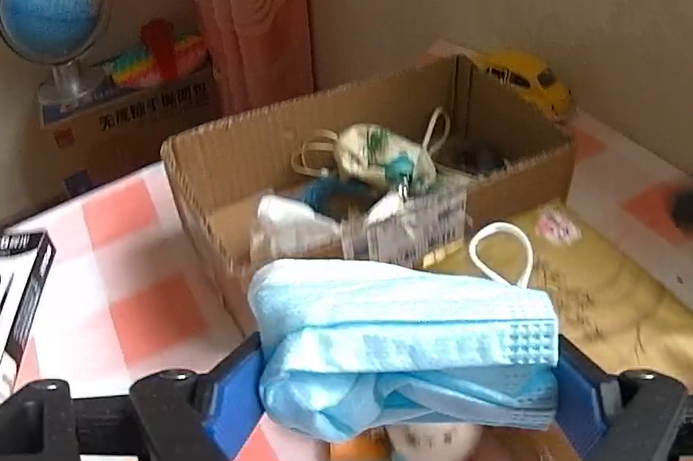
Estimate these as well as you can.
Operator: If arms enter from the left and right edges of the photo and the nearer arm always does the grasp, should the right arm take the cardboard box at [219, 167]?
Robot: No
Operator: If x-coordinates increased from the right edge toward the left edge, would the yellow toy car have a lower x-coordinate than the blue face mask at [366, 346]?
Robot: Yes
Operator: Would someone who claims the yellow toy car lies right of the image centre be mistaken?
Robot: No
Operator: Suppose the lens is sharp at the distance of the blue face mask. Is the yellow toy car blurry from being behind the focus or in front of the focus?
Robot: Behind the focus
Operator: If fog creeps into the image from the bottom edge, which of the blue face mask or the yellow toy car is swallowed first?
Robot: The blue face mask
